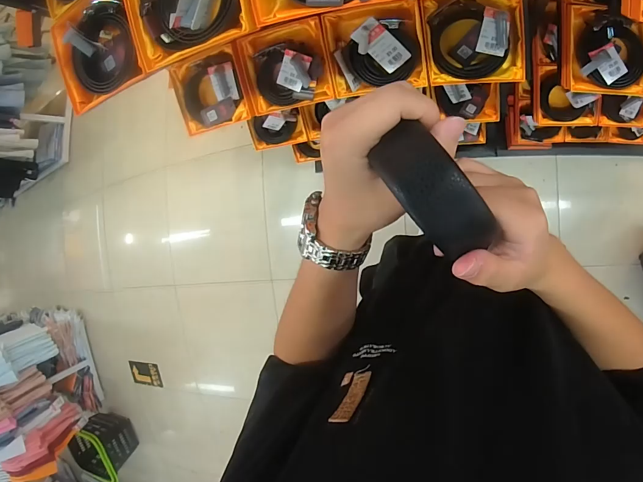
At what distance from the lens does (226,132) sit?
1.611 metres

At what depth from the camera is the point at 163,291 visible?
199.7cm

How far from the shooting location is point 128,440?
83.04 inches

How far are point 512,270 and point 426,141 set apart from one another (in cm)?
9.7

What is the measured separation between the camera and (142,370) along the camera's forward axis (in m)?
2.066

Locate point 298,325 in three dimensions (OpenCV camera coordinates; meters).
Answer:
(-0.023, 0.077, 0.343)

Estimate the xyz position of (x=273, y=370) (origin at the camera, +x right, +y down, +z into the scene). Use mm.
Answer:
(-54, 129, 369)

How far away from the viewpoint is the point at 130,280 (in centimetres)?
205.3

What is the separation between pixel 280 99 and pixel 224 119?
0.115m

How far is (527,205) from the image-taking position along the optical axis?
19.8 centimetres

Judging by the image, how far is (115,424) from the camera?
6.900ft

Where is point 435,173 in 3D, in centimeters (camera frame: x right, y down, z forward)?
(5.6, -3.5, 18.0)

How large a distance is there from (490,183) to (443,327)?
132 mm

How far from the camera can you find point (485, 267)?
193mm

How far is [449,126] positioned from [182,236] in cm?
183.4

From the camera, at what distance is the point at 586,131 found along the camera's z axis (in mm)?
912
